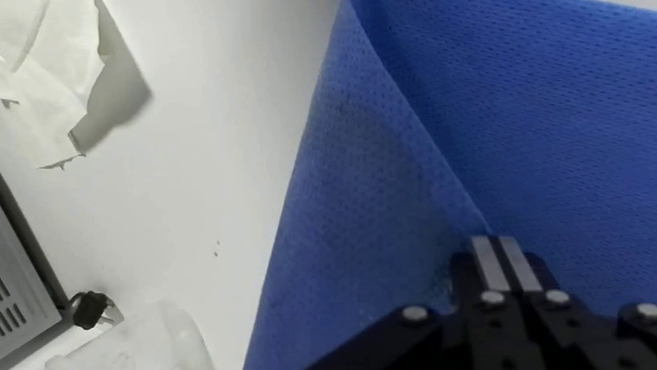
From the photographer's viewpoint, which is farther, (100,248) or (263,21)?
(100,248)

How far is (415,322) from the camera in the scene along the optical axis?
4.54 inches

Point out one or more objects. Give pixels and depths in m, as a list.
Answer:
- blue towel [522,136]: 0.265 m

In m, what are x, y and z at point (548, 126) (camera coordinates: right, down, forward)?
(0.107, -0.029, 0.254)

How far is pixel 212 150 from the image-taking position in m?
0.447

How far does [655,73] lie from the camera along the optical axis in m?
0.212

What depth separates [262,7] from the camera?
0.341 metres

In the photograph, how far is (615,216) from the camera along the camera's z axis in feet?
0.823

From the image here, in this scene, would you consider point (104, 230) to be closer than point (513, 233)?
No

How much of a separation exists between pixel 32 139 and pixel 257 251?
0.338 meters

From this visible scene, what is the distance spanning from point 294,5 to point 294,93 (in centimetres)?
5.6

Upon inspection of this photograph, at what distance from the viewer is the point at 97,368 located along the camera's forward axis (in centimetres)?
57.3

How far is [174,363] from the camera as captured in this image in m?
0.633

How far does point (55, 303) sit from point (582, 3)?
0.884 metres

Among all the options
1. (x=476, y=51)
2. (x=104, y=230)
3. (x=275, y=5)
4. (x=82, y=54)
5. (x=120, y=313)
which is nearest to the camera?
(x=476, y=51)

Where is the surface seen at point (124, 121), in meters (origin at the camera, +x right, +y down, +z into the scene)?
(-0.180, -0.056, 0.512)

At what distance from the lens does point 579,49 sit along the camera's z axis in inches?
8.96

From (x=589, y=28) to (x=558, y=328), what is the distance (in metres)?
0.160
